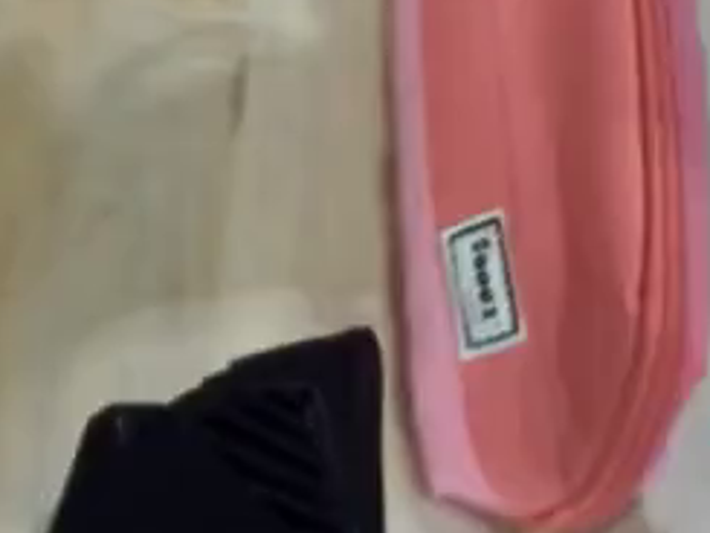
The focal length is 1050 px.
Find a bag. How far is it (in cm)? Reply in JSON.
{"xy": [552, 201], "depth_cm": 28.0}
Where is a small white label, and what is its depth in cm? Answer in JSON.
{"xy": [476, 238], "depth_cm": 29.7}
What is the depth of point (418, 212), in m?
0.33
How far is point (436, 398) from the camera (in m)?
0.31
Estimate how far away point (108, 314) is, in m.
0.30
